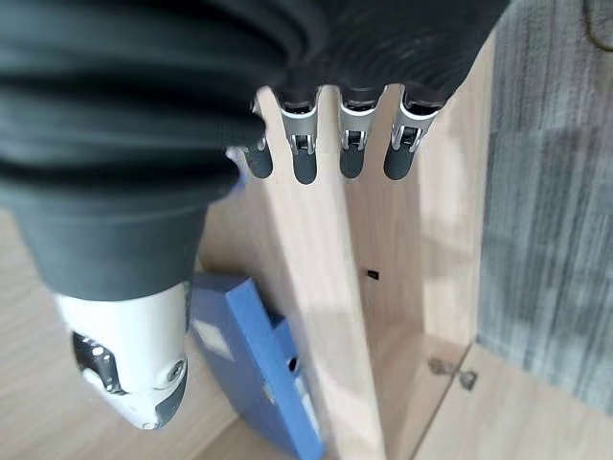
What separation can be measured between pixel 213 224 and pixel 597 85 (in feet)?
2.021

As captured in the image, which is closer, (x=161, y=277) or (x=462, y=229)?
(x=161, y=277)

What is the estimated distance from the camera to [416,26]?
0.060 m

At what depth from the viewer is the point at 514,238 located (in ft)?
2.008

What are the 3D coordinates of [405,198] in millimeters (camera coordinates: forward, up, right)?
(644, 94, 238)

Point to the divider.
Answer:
[320, 316]

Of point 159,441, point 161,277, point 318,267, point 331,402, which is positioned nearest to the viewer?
point 161,277

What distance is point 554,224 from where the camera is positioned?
22.06 inches

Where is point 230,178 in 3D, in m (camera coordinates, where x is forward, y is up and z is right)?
(0.062, 0.013, -0.013)

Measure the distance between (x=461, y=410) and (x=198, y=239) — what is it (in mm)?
721

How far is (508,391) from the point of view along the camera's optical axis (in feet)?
2.068

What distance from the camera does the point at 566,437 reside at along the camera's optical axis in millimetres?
553

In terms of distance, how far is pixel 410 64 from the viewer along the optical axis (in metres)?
0.071

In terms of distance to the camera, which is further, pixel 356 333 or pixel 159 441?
pixel 159 441

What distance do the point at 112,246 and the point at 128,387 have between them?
4.2cm

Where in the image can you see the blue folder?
(254, 359)

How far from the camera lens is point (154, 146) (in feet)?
0.157

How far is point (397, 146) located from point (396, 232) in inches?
22.52

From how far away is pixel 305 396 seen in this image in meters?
0.490
